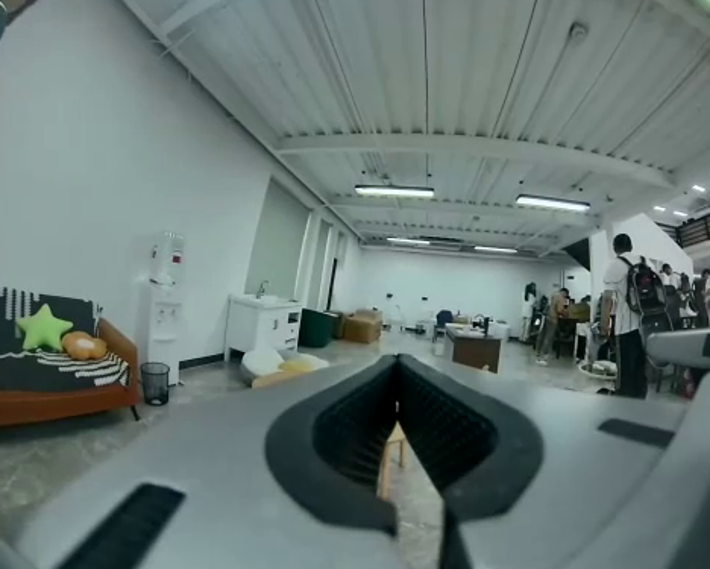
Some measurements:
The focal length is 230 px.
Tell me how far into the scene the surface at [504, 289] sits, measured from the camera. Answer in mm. 4773 mm.
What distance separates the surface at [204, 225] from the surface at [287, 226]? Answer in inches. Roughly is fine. 67 in.
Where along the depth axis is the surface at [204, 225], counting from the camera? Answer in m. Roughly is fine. 2.16 m.
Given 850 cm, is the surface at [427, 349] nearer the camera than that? Yes.
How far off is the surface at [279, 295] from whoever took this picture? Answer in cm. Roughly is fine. 390 cm.
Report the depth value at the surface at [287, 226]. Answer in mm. 3761 mm.
